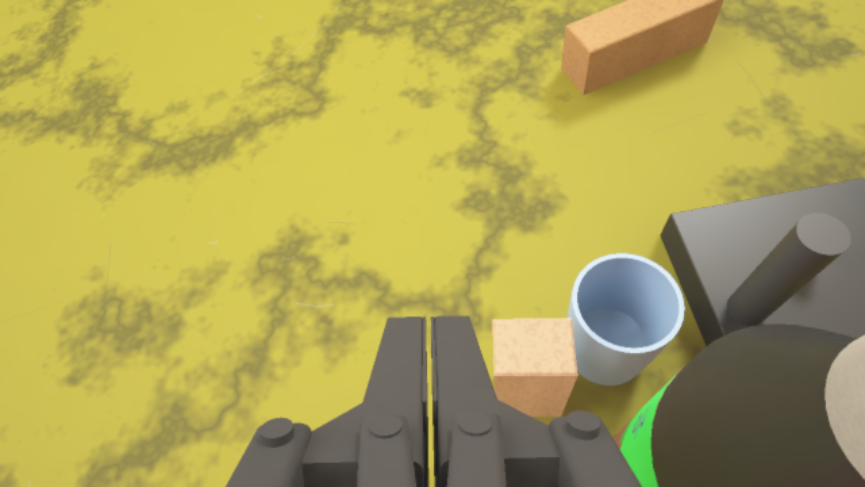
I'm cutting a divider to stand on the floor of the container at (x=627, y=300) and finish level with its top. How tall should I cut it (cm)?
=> 5 centimetres
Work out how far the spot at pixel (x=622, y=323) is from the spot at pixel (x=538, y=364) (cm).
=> 8 centimetres
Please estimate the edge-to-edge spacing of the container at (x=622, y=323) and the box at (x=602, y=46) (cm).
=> 13 centimetres
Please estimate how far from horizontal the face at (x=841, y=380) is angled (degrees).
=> 90°
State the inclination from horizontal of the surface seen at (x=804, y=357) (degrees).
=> 63°
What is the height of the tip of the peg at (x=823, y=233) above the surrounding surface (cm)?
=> 6 centimetres
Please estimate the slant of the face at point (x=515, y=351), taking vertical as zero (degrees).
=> 90°
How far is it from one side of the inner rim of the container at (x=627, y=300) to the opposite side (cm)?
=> 4 centimetres
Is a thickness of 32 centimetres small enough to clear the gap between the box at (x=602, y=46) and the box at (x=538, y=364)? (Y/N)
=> N
